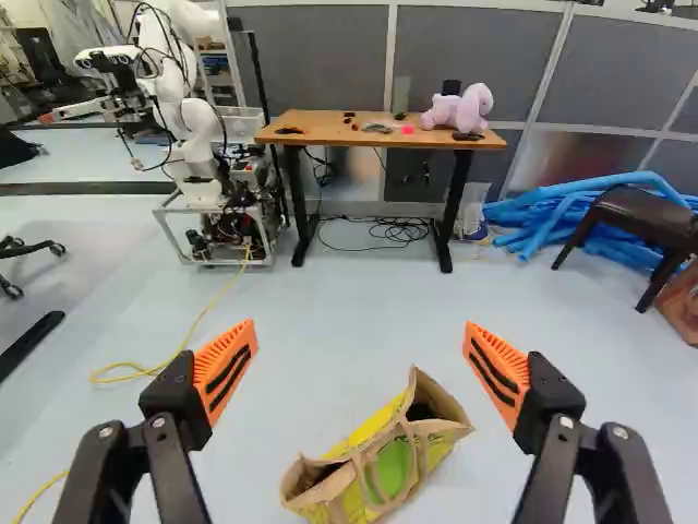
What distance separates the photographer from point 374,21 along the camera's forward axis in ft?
4.108

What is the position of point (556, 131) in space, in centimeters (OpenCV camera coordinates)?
(122.2, -87.8, 157.7)

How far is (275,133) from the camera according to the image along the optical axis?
3.615ft

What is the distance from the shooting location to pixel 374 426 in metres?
0.796

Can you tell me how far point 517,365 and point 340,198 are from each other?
5.869 feet

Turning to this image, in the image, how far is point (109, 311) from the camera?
1311 mm

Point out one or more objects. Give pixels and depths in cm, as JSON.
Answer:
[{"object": "lilac plush toy", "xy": [459, 106], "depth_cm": 116.0}]

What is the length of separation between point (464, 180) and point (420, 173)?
394 millimetres

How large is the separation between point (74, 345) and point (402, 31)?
2171mm

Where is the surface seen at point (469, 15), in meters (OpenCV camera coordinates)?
(0.546, -1.267, 1.242)

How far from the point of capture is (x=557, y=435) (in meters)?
0.101

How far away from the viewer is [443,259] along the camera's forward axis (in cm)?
156.5

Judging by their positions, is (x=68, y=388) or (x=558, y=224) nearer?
(x=68, y=388)

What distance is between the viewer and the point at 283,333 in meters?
1.208

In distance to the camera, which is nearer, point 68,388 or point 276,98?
point 68,388

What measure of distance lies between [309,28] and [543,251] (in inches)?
73.08

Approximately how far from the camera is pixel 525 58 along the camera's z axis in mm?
1354

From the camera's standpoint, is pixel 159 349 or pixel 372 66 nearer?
pixel 159 349
